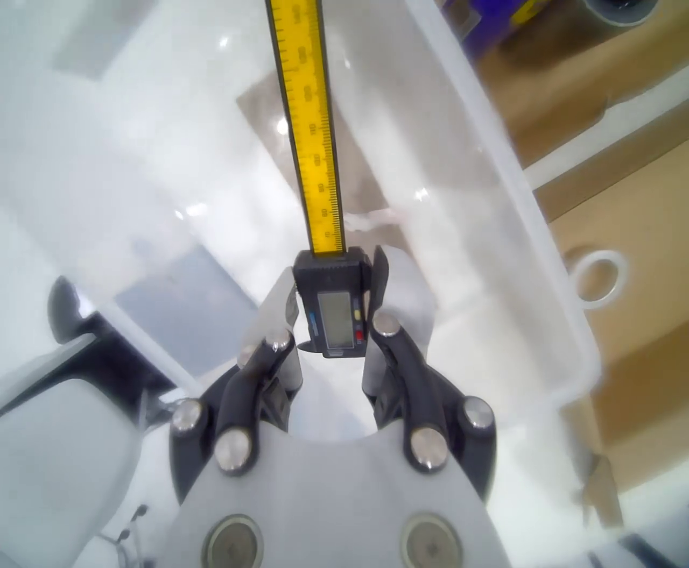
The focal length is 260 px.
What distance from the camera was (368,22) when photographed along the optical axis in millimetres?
153

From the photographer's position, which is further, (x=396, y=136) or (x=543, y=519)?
(x=543, y=519)

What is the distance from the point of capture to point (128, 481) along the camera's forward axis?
35.2cm

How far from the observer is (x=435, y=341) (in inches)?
9.35

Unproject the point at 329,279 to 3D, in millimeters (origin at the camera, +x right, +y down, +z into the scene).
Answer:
(-3, 2, 116)

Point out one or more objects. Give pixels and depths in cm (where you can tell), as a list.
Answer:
- digital caliper [317, 134]: 9.3 cm
- white ring [596, 279]

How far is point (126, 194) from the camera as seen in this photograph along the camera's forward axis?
8.01 inches

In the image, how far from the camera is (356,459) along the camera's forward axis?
0.186ft

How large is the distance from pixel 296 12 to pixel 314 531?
13.1 cm

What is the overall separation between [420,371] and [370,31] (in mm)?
200

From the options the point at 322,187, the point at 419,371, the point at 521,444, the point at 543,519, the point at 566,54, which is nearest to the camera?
the point at 419,371

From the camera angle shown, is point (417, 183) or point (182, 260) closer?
point (417, 183)

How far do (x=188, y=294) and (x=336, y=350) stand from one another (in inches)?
6.47

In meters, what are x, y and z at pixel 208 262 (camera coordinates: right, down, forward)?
(-0.110, -0.011, 0.220)

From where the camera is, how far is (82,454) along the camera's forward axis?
0.298 m

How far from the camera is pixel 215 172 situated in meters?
0.194

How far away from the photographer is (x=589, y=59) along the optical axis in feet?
0.495

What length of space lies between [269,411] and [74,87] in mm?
277
